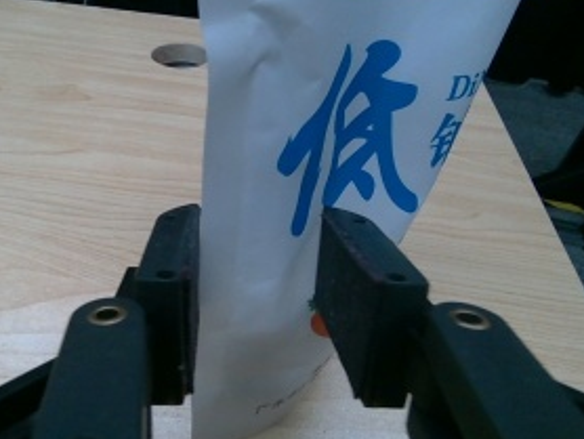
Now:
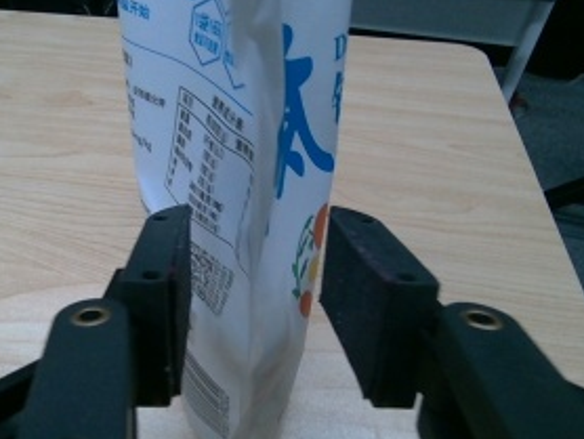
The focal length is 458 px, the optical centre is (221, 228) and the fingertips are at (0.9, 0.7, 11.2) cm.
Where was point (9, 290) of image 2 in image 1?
[26, 299]
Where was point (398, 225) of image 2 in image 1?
[414, 231]
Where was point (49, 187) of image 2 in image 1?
[55, 188]
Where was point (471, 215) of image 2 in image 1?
[478, 221]
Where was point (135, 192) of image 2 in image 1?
[146, 193]
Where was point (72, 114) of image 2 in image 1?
[69, 109]
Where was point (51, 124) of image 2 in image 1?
[48, 120]
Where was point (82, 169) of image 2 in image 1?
[88, 168]
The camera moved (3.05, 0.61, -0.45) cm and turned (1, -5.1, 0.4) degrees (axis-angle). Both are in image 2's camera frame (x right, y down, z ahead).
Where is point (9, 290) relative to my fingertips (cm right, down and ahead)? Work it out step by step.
In image 1: (26, 299)
Lens distortion: small
Corrected for the turn = (26, 299) rotated by (-1, 5.1, -0.4) degrees = (73, 306)
Shift in x = 73 − 9 = 64 px
Pixels from centre = 73 − 221 = -148 px
Depth = (focal length × move right − pixels from centre × move ahead) ÷ shift = (458 × 3.05 − (-148) × (-0.45)) ÷ 64 = (1396.9 − 66.6) ÷ 64 = 1330.3 ÷ 64 = 20.8 cm
Right of the camera = (x − centre x) × depth ÷ focal length = (9 − 221) × 20.8 ÷ 458 = -9.6 cm
Down from the camera = (y − centre y) × depth ÷ focal length = (290 − 228) × 20.8 ÷ 458 = 2.8 cm
From the fingertips = (right, down, depth) − fingertips = (-9.6, 2.8, 20.8) − (0.9, 0.7, 11.2) = (-10.5, 2.1, 9.6) cm
Between the fingers? no
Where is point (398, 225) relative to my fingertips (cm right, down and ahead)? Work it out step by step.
In image 1: (414, 231)
Lens distortion: small
Corrected for the turn = (414, 231) rotated by (-1, 5.1, -0.4) degrees = (464, 238)
Shift in x = 464 − 398 = 66 px
Pixels from centre = 464 − 221 = 243 px
Depth = (focal length × move right − pixels from centre × move ahead) ÷ shift = (458 × 3.05 − 243 × (-0.45)) ÷ 66 = (1396.9 − (-109.35)) ÷ 66 = 1506.25 ÷ 66 = 22.8 cm
Right of the camera = (x − centre x) × depth ÷ focal length = (398 − 221) × 22.8 ÷ 458 = 8.8 cm
Down from the camera = (y − centre y) × depth ÷ focal length = (225 − 228) × 22.8 ÷ 458 = -0.1 cm
From the fingertips = (right, down, depth) − fingertips = (8.8, -0.1, 22.8) − (0.9, 0.7, 11.2) = (7.9, -0.8, 11.6) cm
Between the fingers? no
